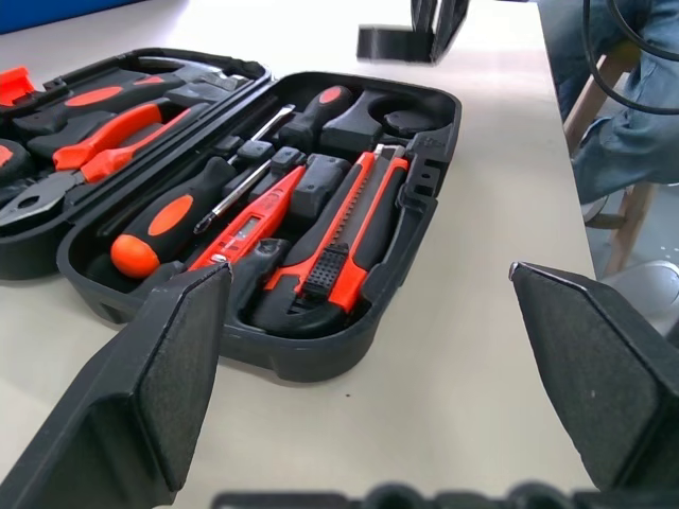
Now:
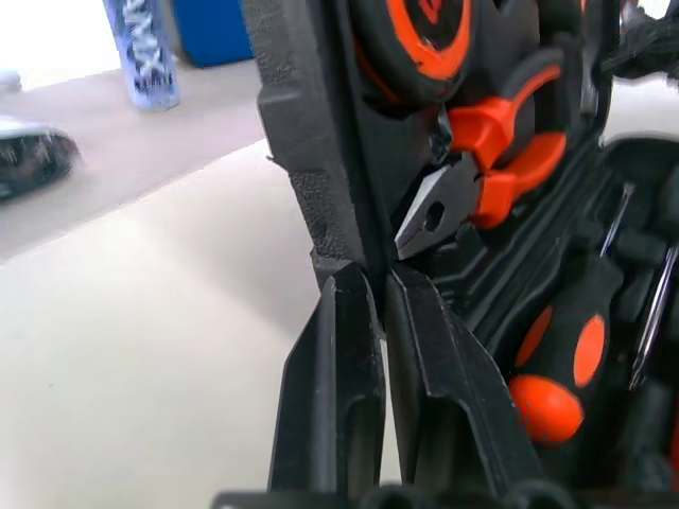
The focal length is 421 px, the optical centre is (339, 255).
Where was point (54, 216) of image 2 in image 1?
out of view
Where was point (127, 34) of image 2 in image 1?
out of view
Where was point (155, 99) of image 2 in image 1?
out of view
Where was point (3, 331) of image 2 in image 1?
out of view
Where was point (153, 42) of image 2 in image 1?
out of view
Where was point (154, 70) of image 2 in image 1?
out of view
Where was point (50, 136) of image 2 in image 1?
out of view
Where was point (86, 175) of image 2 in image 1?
out of view
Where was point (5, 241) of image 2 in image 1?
out of view
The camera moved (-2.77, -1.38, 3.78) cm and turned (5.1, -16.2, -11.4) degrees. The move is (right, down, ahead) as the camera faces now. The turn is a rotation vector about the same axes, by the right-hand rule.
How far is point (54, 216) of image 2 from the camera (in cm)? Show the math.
In image 1: out of view, so can't triangulate
Depth ≈ 23.7 cm
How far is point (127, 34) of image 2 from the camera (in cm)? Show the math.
In image 1: out of view, so can't triangulate
Depth ≈ 35.9 cm
